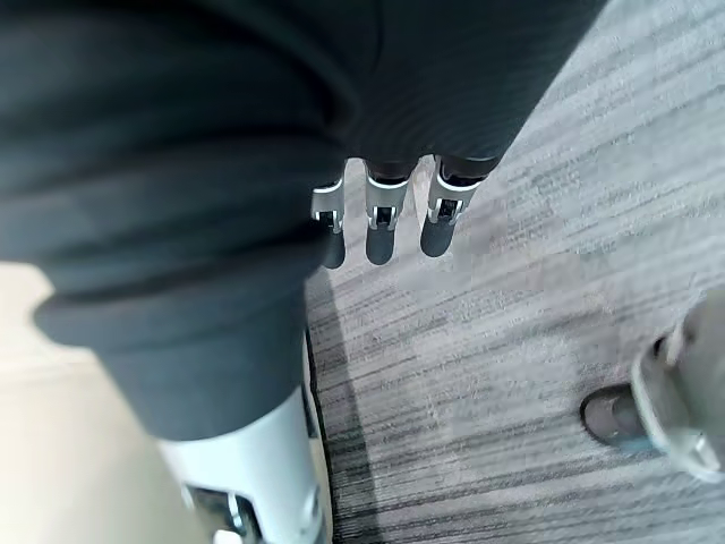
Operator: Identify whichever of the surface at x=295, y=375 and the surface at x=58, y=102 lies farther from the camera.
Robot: the surface at x=295, y=375
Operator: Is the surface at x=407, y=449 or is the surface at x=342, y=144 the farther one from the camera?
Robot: the surface at x=407, y=449
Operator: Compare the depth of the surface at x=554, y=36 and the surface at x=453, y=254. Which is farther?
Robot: the surface at x=453, y=254
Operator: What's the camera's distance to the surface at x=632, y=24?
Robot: 447 millimeters
